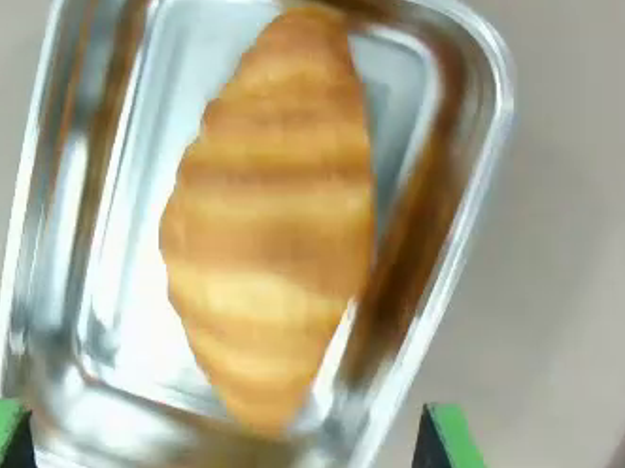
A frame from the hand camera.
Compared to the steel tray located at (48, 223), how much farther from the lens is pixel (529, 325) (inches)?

Around 1.6 inches deeper.

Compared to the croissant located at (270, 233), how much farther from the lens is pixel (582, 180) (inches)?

Around 1.5 inches deeper.

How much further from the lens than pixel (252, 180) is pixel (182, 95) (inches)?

by 1.3 inches

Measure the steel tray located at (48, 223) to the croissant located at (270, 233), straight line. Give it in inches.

I get 3.0 inches.

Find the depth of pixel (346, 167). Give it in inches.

Somewhere near 7.9 inches.

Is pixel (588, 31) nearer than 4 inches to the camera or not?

no

